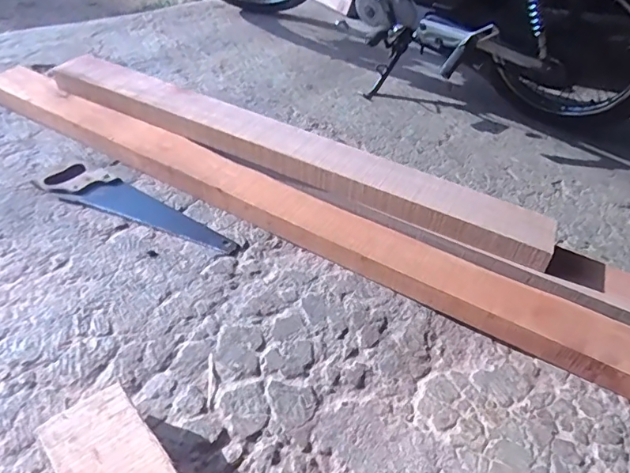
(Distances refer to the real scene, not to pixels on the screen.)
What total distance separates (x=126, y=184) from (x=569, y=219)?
114.1cm

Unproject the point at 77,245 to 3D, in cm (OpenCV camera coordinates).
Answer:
(-50.7, 2.0, 107.6)

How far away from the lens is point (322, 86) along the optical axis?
166.5cm

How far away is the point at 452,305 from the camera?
37.54 inches

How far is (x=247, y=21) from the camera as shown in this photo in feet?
6.597

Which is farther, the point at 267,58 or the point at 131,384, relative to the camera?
the point at 267,58

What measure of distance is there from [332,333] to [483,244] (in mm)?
376

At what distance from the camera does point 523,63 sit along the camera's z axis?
139.5cm

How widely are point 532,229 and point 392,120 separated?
0.679 m

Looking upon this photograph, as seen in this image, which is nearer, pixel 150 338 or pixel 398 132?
pixel 150 338

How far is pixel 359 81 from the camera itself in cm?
172.4

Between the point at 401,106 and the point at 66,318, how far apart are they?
3.844 ft

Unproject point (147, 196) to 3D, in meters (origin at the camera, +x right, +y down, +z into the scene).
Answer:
(-0.405, -0.097, 1.204)

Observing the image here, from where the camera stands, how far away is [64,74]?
1.383m

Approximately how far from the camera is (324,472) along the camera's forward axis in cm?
75.7

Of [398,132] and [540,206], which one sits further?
[398,132]

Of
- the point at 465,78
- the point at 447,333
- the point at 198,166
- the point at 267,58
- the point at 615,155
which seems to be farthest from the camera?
the point at 267,58

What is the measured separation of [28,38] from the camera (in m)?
1.752

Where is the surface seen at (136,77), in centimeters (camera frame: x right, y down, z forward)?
(-48.4, -43.5, 135.4)

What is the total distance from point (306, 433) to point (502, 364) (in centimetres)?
40.3

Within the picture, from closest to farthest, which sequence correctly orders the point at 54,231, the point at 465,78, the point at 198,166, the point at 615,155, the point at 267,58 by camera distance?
the point at 54,231 → the point at 198,166 → the point at 615,155 → the point at 465,78 → the point at 267,58

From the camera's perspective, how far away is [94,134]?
4.259 feet

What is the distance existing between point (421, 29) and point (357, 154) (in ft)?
1.984
